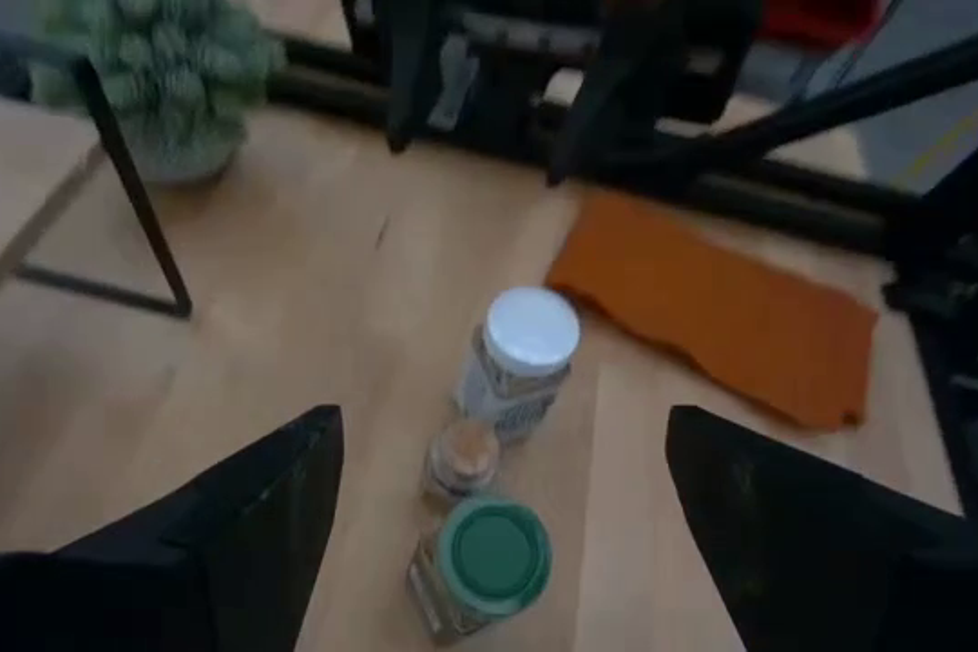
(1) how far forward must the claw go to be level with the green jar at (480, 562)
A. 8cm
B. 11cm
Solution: A. 8cm
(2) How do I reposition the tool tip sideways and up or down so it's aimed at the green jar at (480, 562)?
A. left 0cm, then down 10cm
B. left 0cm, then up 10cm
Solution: A. left 0cm, then down 10cm
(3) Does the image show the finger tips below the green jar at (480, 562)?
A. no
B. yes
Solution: A. no
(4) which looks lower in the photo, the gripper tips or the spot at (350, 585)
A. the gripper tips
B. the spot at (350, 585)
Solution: B. the spot at (350, 585)
